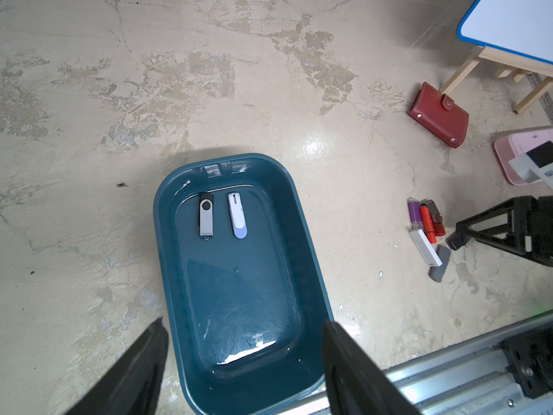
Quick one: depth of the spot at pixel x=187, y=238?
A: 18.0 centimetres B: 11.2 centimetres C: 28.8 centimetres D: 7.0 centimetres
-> C
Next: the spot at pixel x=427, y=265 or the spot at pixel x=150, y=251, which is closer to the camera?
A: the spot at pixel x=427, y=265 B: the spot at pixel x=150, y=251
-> B
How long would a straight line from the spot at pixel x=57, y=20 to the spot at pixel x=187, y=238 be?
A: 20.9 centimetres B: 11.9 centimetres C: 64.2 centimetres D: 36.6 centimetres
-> D
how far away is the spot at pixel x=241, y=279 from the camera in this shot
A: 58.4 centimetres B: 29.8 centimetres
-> B
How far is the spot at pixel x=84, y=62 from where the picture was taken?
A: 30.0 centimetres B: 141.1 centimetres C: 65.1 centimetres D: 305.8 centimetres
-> A
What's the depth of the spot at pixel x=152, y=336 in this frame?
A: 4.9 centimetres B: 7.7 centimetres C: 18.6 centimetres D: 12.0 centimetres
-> B
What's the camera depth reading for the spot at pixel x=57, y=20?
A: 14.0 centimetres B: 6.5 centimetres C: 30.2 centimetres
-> C
